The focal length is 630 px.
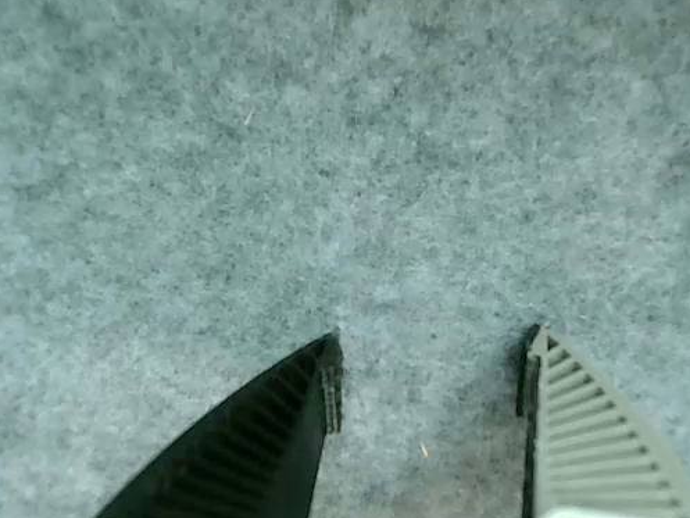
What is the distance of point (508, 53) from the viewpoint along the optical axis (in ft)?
0.442

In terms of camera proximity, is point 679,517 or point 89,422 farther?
point 89,422

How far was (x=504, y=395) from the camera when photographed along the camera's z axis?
0.153m

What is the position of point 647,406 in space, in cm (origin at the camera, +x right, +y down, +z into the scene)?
(7.4, 3.6, 15.1)

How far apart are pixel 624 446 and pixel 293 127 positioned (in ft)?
0.305

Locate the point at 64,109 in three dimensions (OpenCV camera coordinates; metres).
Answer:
(-0.063, -0.034, 0.143)

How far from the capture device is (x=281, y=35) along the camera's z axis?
137mm

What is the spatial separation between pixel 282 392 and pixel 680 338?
9.6cm

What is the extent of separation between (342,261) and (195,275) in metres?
0.035

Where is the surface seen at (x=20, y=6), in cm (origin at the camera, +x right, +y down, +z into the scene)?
(-7.1, -5.5, 13.9)

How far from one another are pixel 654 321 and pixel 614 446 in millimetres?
68

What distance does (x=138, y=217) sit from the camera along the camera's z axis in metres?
0.148

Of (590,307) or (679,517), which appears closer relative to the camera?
(679,517)

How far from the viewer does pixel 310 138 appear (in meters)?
0.142

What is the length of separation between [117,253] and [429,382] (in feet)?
0.266

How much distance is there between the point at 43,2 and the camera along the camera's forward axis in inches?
5.46

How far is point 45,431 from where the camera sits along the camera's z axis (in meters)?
0.162

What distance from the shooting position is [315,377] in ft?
0.404

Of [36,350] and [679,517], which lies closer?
[679,517]

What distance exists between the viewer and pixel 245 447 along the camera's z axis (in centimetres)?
10.0
